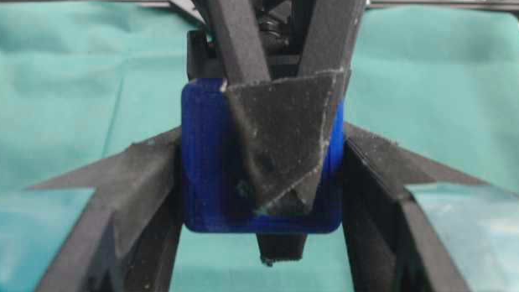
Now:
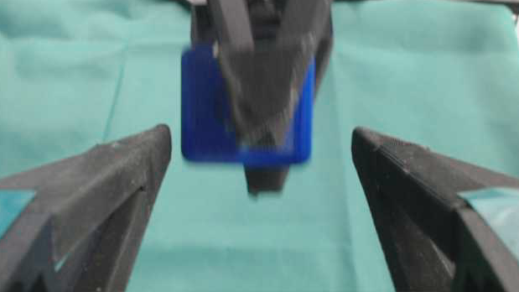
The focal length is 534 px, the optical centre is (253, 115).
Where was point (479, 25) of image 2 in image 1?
[484, 34]
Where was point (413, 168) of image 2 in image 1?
on the gripper
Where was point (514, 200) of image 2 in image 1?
on the gripper
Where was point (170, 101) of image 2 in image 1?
[171, 116]
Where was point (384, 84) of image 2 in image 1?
[389, 96]
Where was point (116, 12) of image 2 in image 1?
[116, 24]
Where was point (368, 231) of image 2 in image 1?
hidden
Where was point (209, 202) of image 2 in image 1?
hidden
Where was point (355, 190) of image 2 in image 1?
hidden
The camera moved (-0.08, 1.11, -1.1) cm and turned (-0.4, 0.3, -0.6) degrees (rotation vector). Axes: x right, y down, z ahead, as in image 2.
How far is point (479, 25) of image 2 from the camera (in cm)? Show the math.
In image 1: (484, 34)
Lens distortion: small
With the camera's turn undone = (484, 34) rotated by (0.4, -0.3, 0.6) degrees = (482, 33)
Parallax in y = 33 - 25 = 8 px, too small to triangulate
Depth by eye ≈ 64.7 cm
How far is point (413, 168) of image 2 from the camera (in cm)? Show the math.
In image 1: it moves with the camera, so can't triangulate
Depth by eye ≈ 11.8 cm
